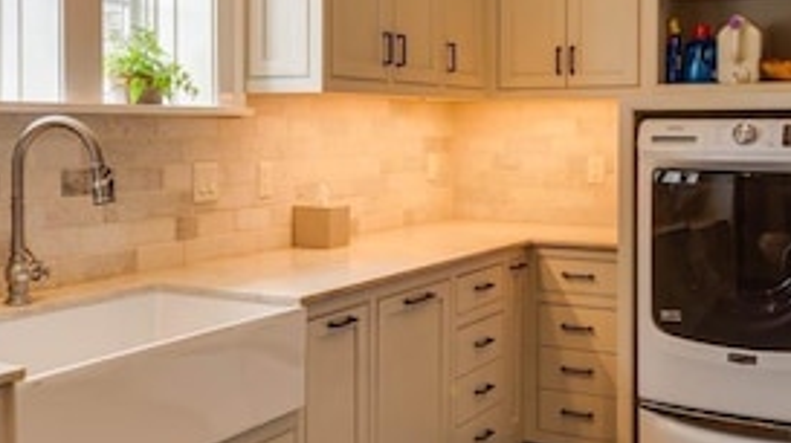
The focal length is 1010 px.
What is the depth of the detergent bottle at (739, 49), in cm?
338.3
